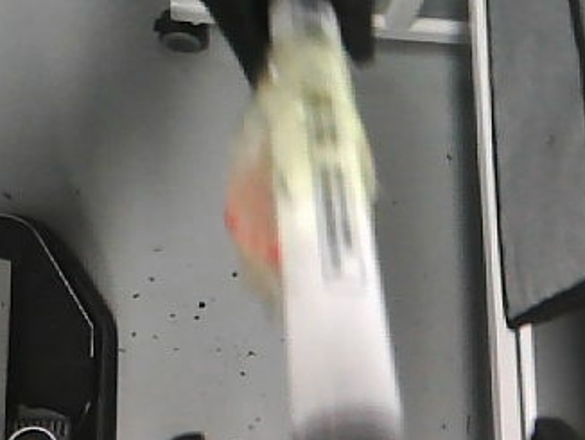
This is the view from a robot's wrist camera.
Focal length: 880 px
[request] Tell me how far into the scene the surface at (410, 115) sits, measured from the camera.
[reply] 119.0 cm
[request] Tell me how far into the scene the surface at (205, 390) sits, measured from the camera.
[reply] 105.6 cm
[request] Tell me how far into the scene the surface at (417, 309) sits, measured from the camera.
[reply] 111.1 cm
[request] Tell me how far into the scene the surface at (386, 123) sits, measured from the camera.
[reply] 118.3 cm
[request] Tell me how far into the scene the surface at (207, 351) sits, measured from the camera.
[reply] 107.0 cm
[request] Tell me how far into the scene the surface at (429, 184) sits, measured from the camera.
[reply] 116.3 cm
